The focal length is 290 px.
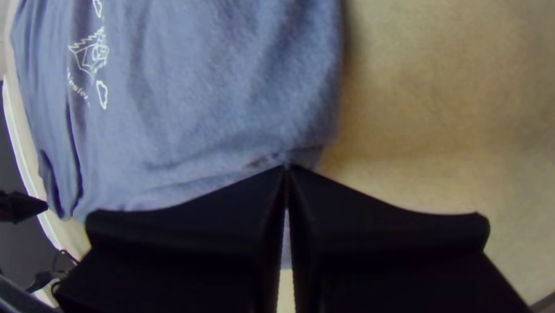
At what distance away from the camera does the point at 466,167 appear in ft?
0.301

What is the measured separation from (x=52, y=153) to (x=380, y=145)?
0.455 metres

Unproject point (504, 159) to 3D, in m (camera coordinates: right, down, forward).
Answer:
(0.084, 0.006, 0.083)

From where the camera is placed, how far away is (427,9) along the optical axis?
7.8cm

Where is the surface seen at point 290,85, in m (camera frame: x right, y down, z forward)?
(0.005, -0.027, 0.109)

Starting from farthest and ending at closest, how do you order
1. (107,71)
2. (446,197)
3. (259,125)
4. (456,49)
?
(107,71) → (259,125) → (446,197) → (456,49)

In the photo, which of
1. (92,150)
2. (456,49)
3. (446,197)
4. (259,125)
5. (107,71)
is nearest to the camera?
(456,49)

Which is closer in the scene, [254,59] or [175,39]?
[254,59]

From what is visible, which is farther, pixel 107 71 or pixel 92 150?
pixel 92 150

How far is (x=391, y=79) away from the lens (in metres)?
0.094

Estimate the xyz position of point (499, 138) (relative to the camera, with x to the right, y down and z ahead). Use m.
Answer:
(0.080, -0.002, 0.082)

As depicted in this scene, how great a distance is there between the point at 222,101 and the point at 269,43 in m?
0.037

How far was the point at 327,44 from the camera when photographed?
9.7 centimetres

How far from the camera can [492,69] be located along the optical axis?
7.4cm

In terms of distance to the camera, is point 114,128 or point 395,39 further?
point 114,128

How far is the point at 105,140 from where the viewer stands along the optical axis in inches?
8.14

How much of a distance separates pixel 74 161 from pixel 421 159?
0.333 m

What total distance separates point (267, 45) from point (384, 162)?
0.213 ft

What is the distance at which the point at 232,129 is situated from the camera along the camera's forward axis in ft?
0.427

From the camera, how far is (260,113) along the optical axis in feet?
0.390

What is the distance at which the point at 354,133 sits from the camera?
109 millimetres

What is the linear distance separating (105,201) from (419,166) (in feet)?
0.897

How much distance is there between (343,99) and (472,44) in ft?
0.174
